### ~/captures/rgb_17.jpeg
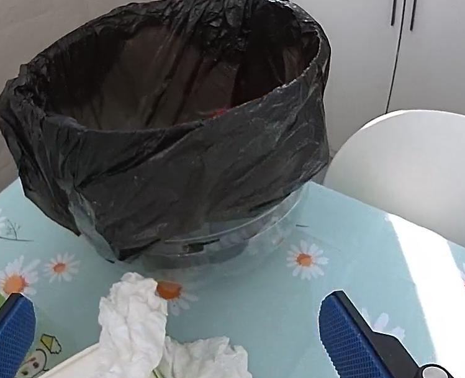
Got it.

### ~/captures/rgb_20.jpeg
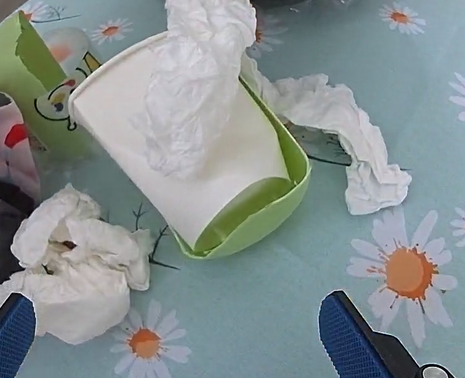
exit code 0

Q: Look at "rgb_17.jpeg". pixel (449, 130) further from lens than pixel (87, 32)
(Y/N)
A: Y.
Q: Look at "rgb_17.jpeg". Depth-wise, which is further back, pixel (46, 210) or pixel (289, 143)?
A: Pixel (46, 210).
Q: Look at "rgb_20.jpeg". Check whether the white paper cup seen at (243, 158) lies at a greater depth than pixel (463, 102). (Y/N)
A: N.
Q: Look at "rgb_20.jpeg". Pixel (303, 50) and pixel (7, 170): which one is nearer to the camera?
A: Pixel (7, 170).
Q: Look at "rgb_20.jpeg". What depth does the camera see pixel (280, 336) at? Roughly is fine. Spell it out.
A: Seven inches.
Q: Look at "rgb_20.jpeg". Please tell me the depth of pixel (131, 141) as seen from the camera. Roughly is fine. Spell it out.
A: Six inches.
